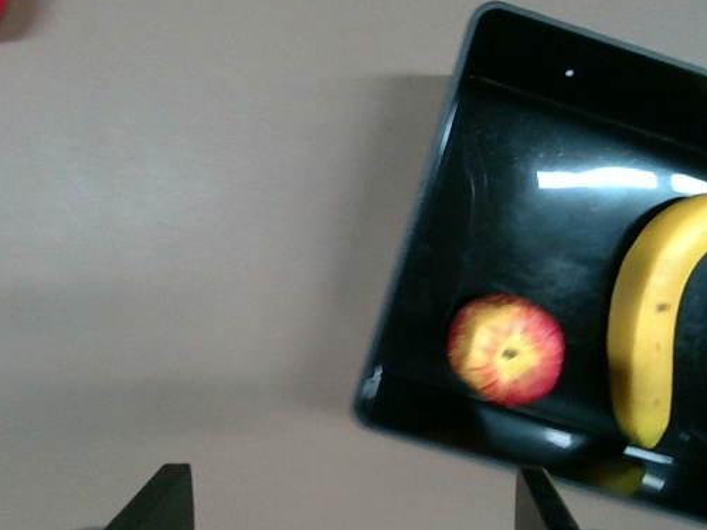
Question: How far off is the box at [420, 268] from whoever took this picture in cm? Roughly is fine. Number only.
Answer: 40

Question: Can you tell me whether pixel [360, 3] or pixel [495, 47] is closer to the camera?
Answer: pixel [495, 47]

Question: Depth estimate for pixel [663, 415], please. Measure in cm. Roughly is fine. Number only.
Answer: 36

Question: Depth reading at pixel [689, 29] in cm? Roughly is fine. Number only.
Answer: 37

